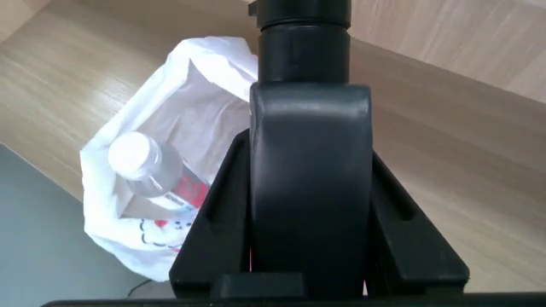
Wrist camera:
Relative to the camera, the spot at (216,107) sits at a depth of 18.2 inches.
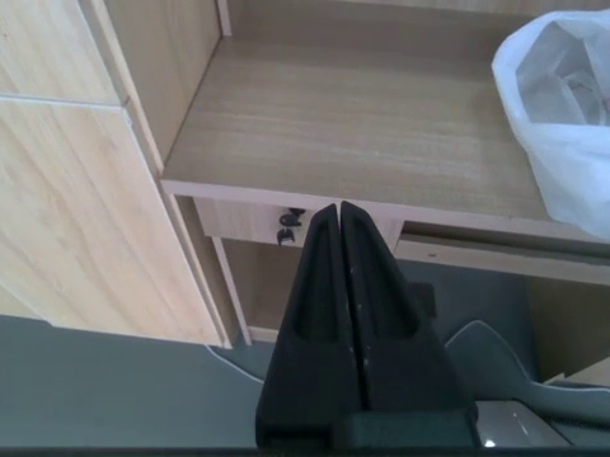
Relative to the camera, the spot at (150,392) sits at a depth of 39.8 inches.
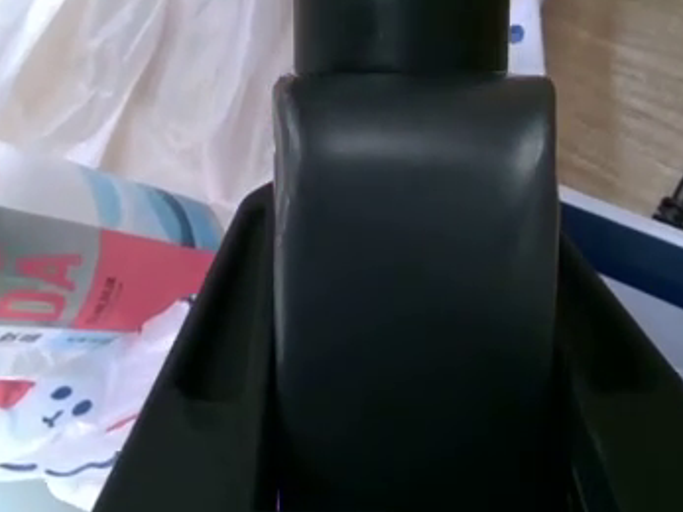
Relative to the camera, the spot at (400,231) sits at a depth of 3.2 inches.
